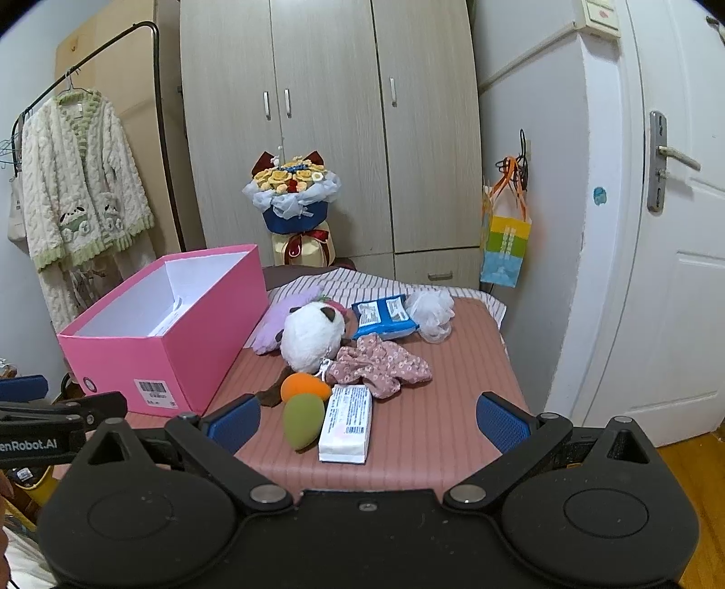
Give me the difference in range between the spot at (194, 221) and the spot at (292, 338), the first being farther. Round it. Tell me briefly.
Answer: About 92cm.
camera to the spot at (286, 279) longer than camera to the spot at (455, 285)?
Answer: no
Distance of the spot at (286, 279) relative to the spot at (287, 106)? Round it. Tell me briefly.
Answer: About 71cm, straight-line.
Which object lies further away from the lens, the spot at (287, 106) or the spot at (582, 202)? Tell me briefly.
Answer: The more distant is the spot at (287, 106).
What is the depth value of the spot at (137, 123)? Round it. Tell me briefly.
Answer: 99cm.
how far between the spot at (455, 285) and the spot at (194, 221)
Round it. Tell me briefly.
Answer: Estimated: 115cm.
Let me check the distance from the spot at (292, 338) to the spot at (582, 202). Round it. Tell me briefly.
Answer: I get 60cm.
